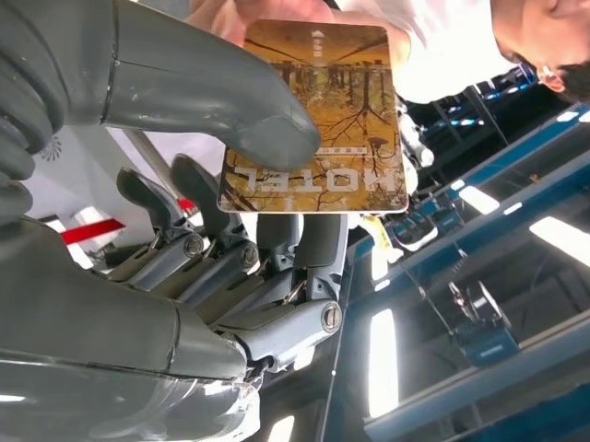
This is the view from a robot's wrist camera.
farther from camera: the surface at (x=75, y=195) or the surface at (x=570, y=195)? The surface at (x=570, y=195).
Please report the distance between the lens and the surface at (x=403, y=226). ~2.06 m.
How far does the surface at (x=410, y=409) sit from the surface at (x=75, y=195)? ~1.94 m.
